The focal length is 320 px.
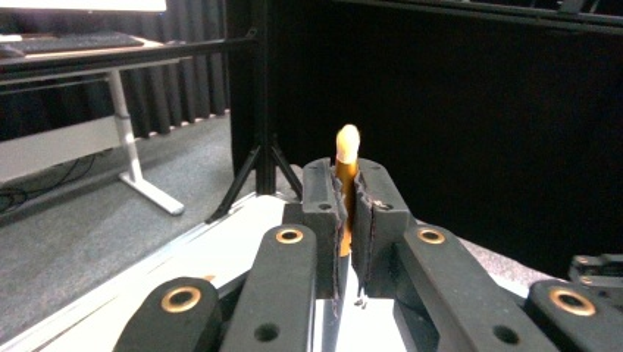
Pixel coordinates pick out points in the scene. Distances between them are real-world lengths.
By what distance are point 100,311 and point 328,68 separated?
3.638ft

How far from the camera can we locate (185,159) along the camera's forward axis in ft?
6.650

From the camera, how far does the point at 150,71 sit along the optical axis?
2.052 m

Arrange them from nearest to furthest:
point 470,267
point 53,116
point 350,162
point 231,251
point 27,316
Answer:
point 470,267 < point 350,162 < point 231,251 < point 27,316 < point 53,116

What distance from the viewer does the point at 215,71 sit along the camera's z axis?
2.465m

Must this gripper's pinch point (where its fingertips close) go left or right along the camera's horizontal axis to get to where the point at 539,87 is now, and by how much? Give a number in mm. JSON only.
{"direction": "right", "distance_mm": 657}

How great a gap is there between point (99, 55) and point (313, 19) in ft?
2.424

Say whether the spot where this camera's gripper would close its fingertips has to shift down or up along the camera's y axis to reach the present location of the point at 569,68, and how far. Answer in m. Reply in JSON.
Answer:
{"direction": "up", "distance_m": 0.306}

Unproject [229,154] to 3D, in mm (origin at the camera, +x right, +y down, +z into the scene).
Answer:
(-544, -146, 2127)

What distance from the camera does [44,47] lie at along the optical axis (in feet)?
3.234

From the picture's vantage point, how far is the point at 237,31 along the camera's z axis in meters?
1.300

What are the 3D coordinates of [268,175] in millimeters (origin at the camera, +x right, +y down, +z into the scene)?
(-220, -7, 1617)

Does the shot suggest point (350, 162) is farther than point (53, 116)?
No

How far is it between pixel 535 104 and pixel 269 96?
3.217 ft

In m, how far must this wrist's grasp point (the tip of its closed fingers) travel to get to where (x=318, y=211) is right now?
0.035

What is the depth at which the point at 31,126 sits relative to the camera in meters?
1.529

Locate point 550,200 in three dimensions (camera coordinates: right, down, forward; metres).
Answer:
(0.769, 0.076, 1.019)

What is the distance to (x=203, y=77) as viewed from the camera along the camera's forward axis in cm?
239.0

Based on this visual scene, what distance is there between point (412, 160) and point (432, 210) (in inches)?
8.66

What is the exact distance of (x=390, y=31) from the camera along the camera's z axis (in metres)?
1.093

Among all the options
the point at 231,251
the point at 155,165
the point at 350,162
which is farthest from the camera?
the point at 155,165

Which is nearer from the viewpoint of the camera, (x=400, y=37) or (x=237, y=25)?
(x=400, y=37)

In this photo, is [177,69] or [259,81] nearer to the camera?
[259,81]

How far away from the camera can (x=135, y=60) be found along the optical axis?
956 mm

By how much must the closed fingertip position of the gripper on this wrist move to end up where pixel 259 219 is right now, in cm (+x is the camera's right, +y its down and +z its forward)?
(-10.9, 7.4, 49.2)

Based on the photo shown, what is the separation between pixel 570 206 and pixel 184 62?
7.465 ft

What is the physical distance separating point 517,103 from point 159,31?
1.937 m
